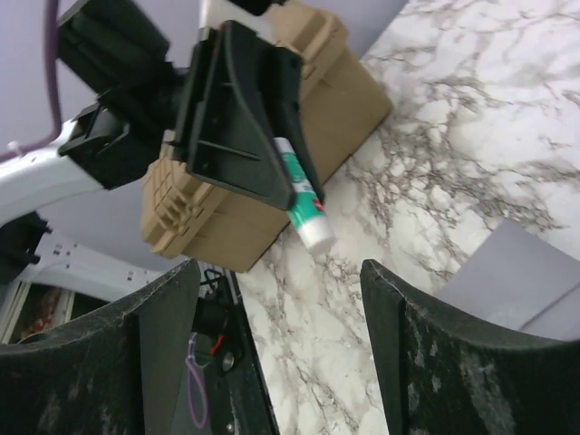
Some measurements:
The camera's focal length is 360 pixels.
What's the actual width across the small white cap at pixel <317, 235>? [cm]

1.7cm

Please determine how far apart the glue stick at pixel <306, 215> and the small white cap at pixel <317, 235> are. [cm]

1.3cm

